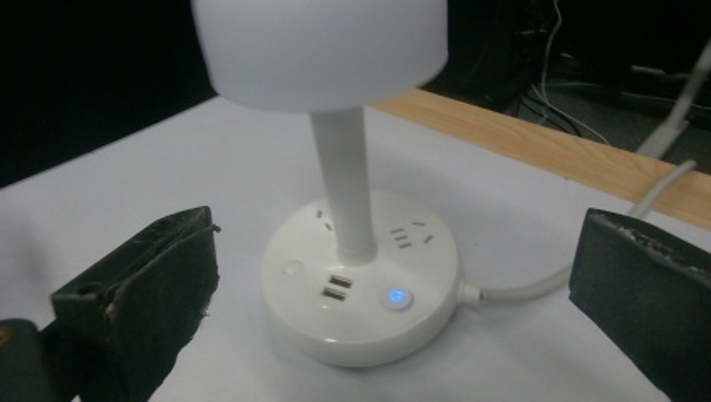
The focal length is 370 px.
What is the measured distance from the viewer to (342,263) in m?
0.207

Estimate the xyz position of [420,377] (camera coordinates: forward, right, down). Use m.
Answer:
(0.185, 0.033, 0.090)

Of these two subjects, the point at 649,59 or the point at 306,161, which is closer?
the point at 306,161

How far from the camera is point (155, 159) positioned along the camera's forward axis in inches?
14.75

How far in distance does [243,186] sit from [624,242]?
0.965 ft

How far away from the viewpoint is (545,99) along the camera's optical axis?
5.433ft

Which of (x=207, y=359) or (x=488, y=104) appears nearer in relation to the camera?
(x=207, y=359)

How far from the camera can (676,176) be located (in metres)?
0.274

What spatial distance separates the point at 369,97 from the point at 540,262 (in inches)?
7.00

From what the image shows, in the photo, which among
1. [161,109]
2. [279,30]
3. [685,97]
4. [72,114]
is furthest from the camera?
[685,97]

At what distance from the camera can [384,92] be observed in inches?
4.47

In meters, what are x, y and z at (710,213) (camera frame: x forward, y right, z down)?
(0.273, 0.267, 0.010)

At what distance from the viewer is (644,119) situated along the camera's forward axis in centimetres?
147.7

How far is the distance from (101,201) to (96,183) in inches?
1.41

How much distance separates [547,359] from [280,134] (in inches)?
12.07

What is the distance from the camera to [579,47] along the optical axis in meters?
1.610

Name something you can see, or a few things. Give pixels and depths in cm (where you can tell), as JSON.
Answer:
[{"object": "white desk lamp", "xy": [358, 243], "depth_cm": 19.6}, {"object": "white cable", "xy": [540, 288]}, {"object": "wooden strip", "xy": [555, 141], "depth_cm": 36.0}]

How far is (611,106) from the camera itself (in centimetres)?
157.0
